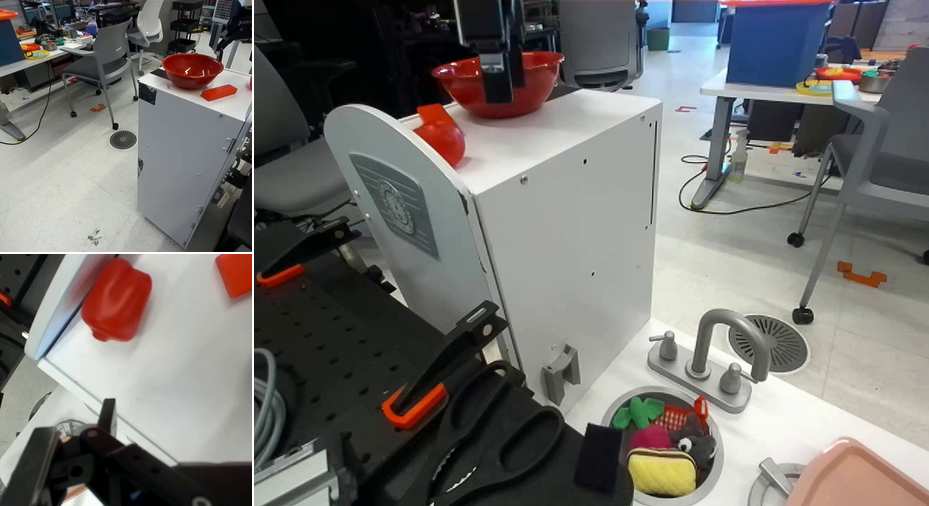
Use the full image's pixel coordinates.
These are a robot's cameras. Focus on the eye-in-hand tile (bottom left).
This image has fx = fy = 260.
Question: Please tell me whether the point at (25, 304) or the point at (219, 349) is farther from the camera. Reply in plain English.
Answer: I'd go with the point at (25, 304).

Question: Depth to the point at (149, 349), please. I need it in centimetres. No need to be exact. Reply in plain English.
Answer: 20 cm from the camera.

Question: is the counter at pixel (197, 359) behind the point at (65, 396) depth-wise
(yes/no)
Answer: No.

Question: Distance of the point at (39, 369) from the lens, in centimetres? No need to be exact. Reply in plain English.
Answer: It's roughly 113 cm from the lens.

